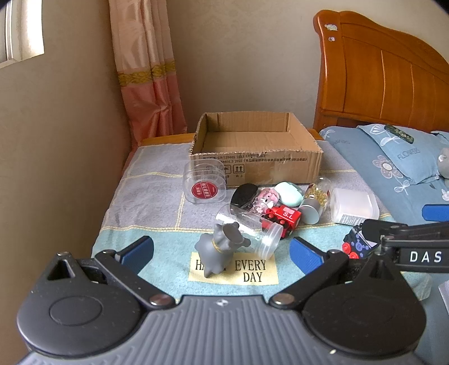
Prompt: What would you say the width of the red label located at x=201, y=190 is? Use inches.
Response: Roughly 1.7 in.

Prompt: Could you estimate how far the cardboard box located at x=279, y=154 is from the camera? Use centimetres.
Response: Roughly 36.1 cm.

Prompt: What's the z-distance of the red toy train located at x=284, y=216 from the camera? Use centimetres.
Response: Roughly 30.9 cm.

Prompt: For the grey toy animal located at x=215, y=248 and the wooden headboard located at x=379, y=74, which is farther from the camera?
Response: The wooden headboard.

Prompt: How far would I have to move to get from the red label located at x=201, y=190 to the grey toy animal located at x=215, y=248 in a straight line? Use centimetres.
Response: Roughly 13.2 cm.

